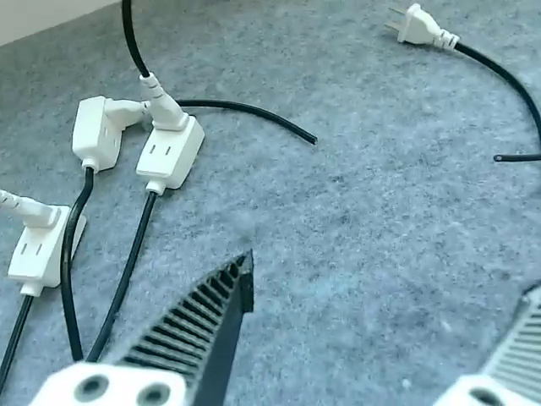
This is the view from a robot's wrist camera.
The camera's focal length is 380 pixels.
1. Tell me the distance between the camera and point x=420, y=266.
(A) 15.5 in
(B) 7.5 in
(C) 3.7 in
(B) 7.5 in
2. Give me the depth of point x=538, y=205.
(A) 5.2 in
(B) 7.6 in
(B) 7.6 in
3. Point x=449, y=194 — depth?
(A) 4.6 in
(B) 8.1 in
(C) 14.6 in
(D) 2.5 in
(B) 8.1 in
4. How far back from the lens is point x=403, y=233?
(A) 7.9 in
(B) 16.6 in
(A) 7.9 in
